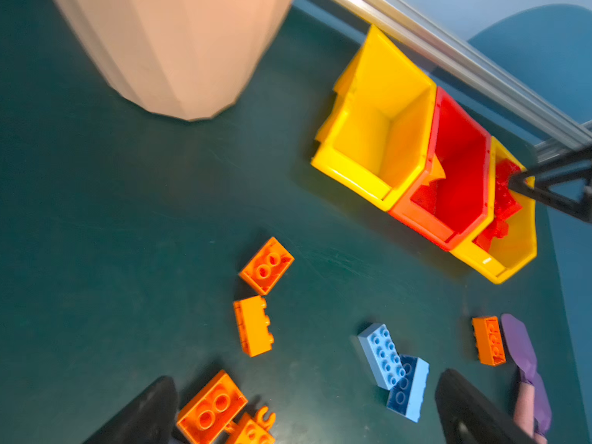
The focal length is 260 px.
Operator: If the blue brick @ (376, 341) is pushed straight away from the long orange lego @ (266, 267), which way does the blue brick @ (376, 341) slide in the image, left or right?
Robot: right
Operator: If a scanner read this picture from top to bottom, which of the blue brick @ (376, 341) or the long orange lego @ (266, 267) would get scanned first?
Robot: the long orange lego
